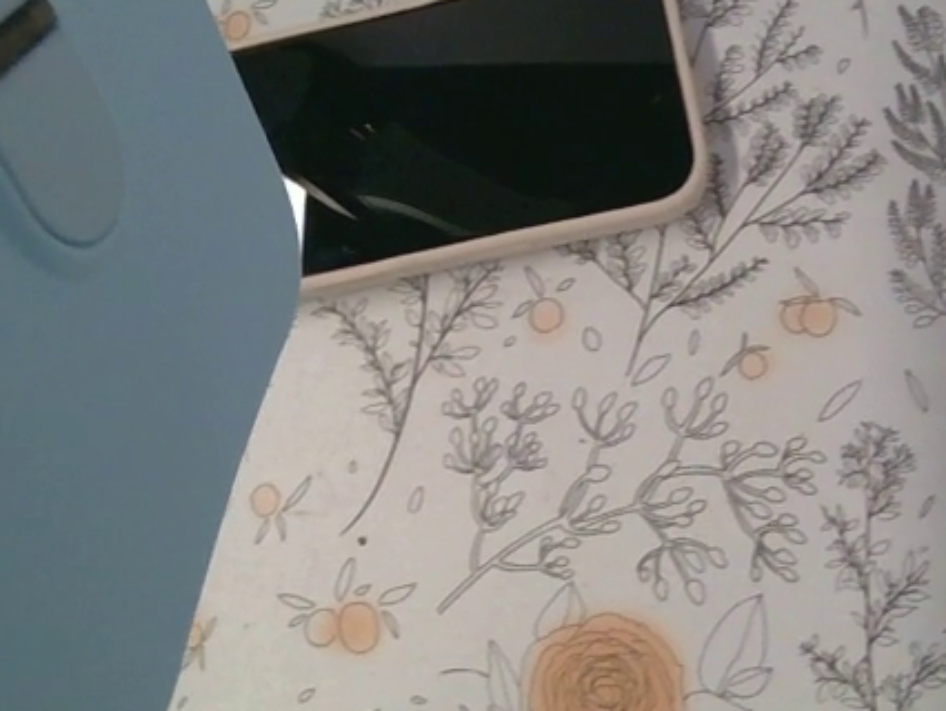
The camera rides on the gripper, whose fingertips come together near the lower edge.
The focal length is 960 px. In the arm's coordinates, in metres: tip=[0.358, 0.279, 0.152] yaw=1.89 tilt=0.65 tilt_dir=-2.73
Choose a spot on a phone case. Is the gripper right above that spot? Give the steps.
Phone case: pixel (658, 212)
Where the gripper would land: (674, 604)
Error right in the picture ≈ -0.002 m
Error up in the picture ≈ 0.095 m
Picture right, in the arm's axes = (cos(yaw), sin(yaw)) = (cos(1.89), sin(1.89)) = (-0.314, 0.949)
Picture up, in the arm's axes = (-sin(yaw), cos(yaw)) = (-0.949, -0.314)
Move = error right × picture right + error up × picture up = -0.002 × (-0.314, 0.949) + 0.095 × (-0.949, -0.314) = (-0.090, -0.032) m
Target = tip + move = (0.358, 0.279) + (-0.090, -0.032) = (0.268, 0.247) m
Distance to move = √((-0.090)² + (-0.032)²) = 0.096 m
Lined up (within 0.02 m)? 0.096 ≥ 0.02, so no
